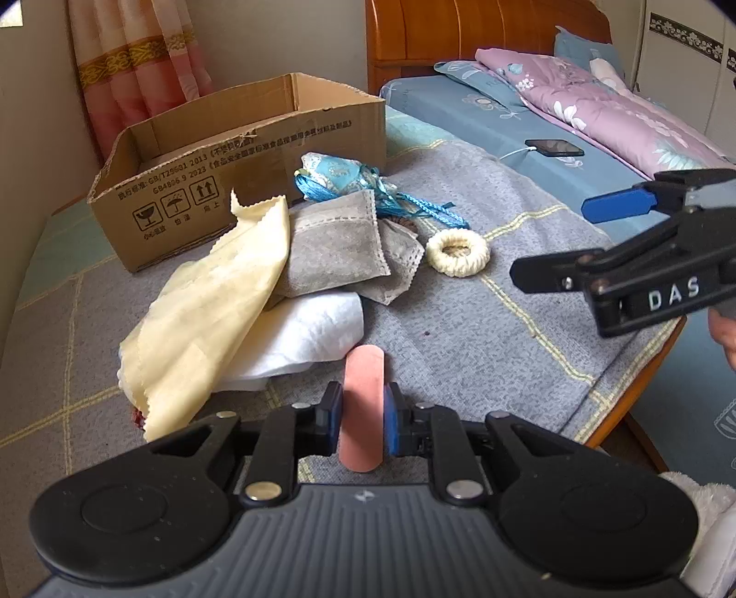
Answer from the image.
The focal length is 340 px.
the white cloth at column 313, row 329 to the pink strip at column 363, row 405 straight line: 47 mm
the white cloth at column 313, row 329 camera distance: 171 mm
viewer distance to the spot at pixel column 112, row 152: 258 mm
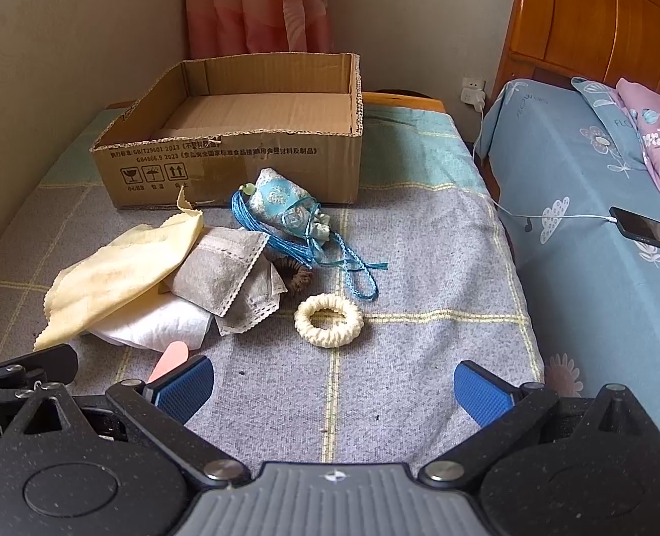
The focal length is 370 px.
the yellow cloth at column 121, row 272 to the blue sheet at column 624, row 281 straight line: 670 mm
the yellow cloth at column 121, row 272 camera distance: 245 mm
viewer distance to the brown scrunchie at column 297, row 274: 274 mm
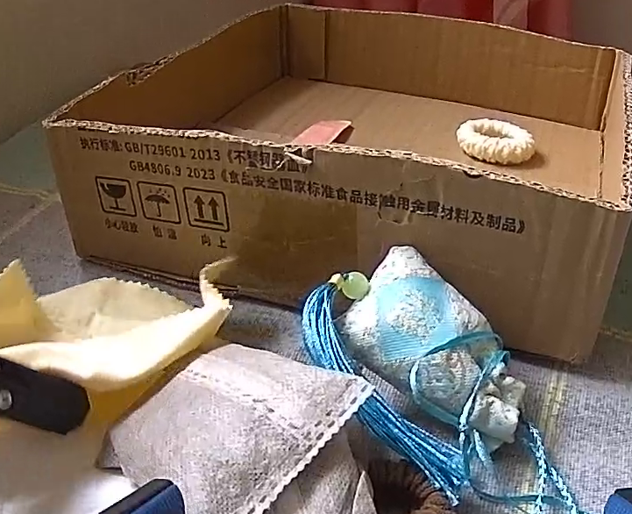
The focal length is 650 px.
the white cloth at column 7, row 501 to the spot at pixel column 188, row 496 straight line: 61 mm
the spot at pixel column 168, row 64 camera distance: 356 mm
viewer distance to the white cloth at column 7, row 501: 174 mm
